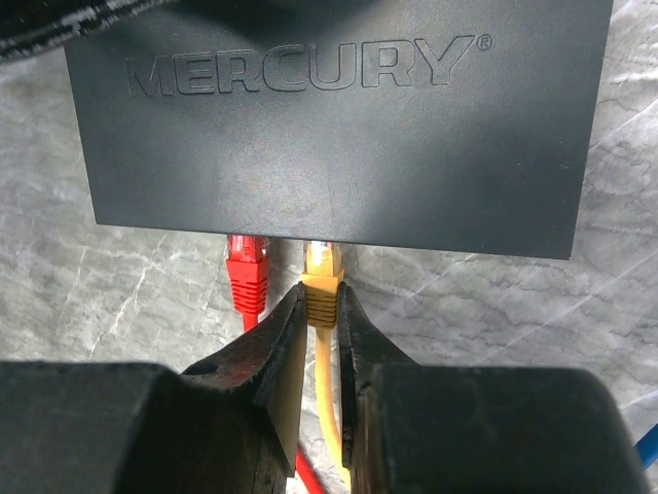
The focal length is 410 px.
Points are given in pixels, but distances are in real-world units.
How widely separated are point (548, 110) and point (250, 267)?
10.5 cm

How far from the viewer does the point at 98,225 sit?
0.602ft

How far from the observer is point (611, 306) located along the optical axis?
0.424ft

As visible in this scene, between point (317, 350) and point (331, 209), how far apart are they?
5.8 cm

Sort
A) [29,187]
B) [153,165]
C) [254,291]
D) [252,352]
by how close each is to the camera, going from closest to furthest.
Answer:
[252,352] → [153,165] → [254,291] → [29,187]

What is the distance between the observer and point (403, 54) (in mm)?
103

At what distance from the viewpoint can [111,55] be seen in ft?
0.408

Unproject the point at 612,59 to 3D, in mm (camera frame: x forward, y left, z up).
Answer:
(111, -77, 51)

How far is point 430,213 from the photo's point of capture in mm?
113

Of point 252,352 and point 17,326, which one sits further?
point 17,326

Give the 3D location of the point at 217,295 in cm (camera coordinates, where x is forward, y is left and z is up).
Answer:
(17.4, 5.1, -2.2)

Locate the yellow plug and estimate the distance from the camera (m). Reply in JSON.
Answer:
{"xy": [321, 280], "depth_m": 0.140}

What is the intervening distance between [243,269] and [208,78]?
0.065m

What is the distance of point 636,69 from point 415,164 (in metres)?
0.067

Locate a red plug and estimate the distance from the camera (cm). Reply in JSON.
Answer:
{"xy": [247, 273], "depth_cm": 14.9}

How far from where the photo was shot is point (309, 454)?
185mm

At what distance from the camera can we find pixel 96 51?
12.5cm

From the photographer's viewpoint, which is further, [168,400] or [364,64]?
[364,64]

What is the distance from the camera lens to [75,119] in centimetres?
17.0
